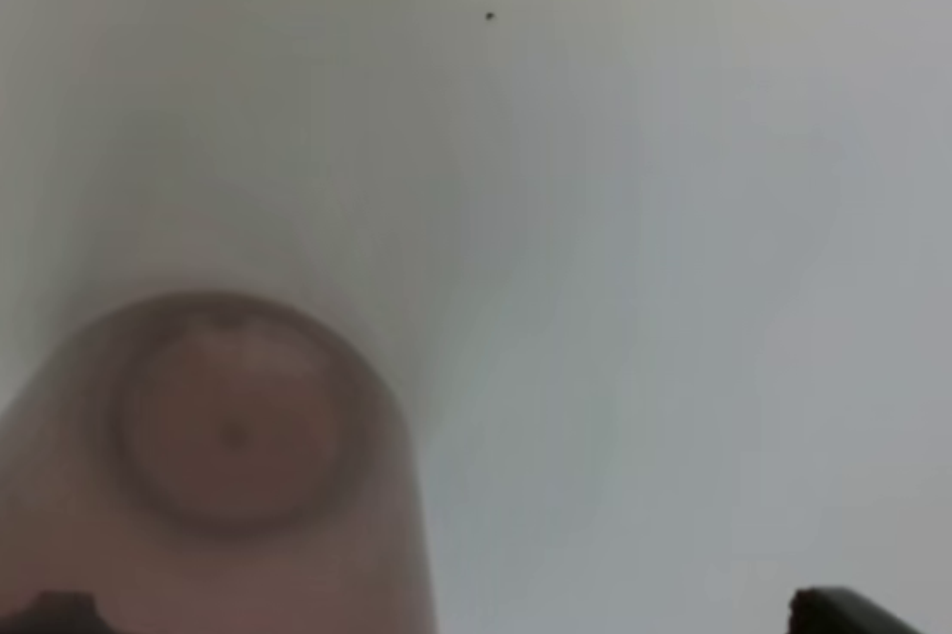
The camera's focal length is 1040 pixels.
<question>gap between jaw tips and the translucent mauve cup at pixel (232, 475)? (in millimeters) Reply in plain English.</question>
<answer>The distance separating the translucent mauve cup at pixel (232, 475) from the fingertips is 75 mm.</answer>
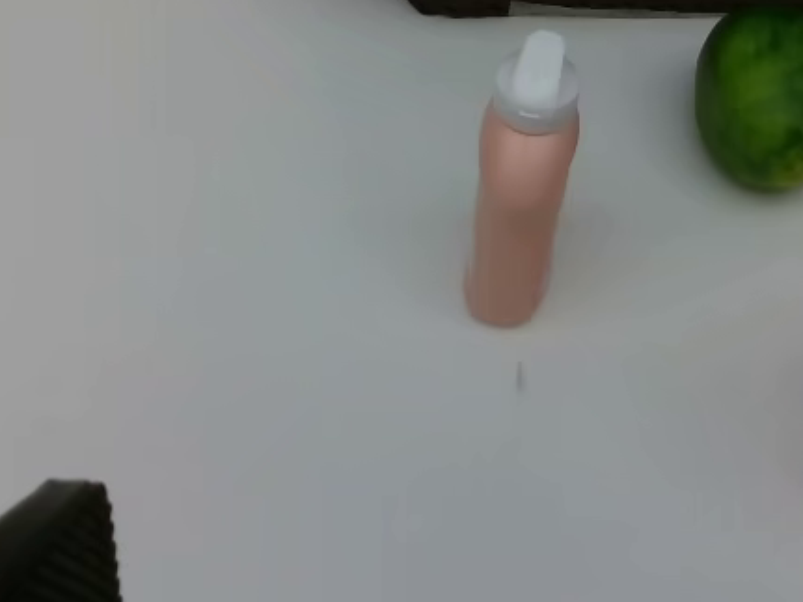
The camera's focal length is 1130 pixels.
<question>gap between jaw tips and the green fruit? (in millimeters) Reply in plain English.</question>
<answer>The distance separating the green fruit from the fingertips is 351 mm.</answer>
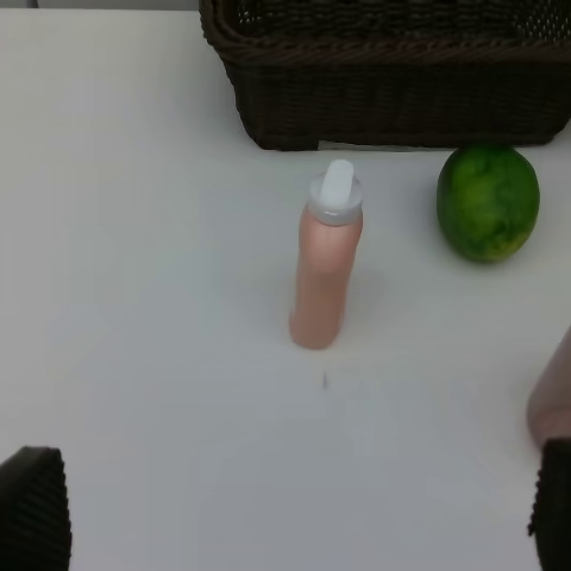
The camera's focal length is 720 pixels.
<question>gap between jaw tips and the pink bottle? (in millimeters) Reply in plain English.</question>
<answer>The distance separating the pink bottle from the fingertips is 248 mm.</answer>
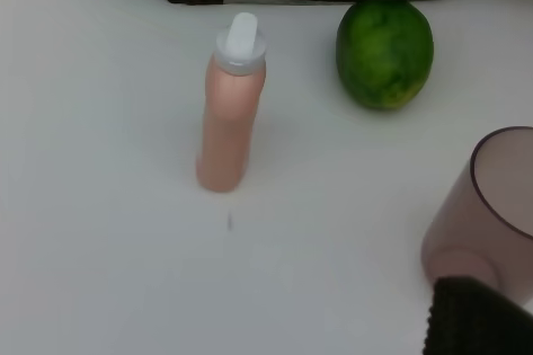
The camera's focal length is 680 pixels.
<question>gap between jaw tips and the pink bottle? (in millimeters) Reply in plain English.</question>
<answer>The distance separating the pink bottle from the fingertips is 248 mm.</answer>
